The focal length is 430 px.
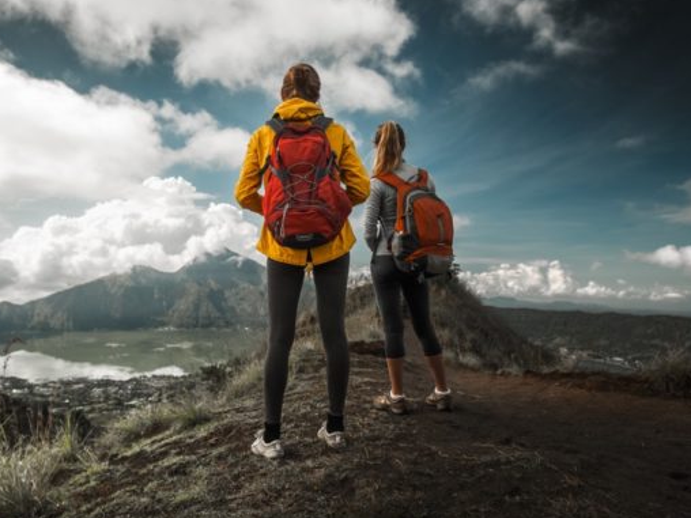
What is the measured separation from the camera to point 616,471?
2.85 meters

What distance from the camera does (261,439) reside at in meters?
2.83

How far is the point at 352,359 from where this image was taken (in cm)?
672

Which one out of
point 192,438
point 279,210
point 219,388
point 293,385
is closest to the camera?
point 279,210

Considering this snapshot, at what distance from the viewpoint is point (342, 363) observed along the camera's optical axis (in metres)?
2.81

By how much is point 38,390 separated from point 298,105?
13721 mm

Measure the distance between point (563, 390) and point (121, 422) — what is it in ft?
17.3

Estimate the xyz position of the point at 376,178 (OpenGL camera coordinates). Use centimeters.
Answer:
(23, 68, -374)

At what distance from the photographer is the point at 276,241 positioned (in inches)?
106

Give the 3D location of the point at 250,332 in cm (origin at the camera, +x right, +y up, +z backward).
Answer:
(-199, -152, -876)

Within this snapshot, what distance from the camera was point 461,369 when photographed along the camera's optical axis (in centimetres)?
823

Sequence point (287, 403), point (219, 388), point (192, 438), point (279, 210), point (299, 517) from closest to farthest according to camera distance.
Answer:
point (299, 517)
point (279, 210)
point (192, 438)
point (287, 403)
point (219, 388)

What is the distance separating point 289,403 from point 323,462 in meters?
1.57

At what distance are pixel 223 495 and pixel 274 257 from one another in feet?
4.49

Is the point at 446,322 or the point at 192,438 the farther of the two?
the point at 446,322

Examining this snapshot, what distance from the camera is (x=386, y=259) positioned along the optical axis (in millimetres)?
3631

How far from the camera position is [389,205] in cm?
369

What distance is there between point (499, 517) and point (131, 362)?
51.9 metres

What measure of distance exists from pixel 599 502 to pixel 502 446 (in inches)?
30.2

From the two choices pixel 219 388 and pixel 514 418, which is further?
pixel 219 388

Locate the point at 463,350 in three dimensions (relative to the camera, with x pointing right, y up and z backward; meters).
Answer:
(2.63, -2.11, -10.48)

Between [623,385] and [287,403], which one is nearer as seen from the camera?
[287,403]

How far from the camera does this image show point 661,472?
2968mm
